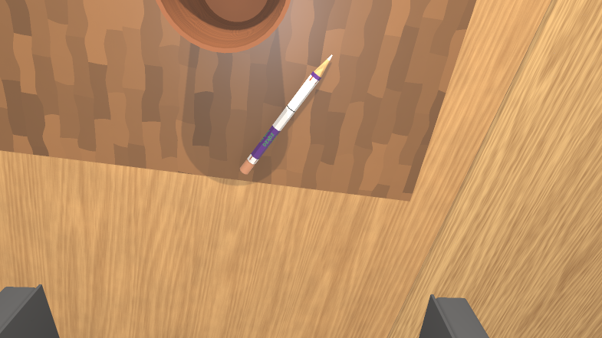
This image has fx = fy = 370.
Counting only the direction the gripper points, the pencil is ahead of the jaw tips by 27.0 cm.
The axial distance from the jaws to pixel (49, 149) is 27.5 cm.
With respect to the fingers, the pencil is located on the right.
For alignment with pixel (331, 149), the direction of travel is right.
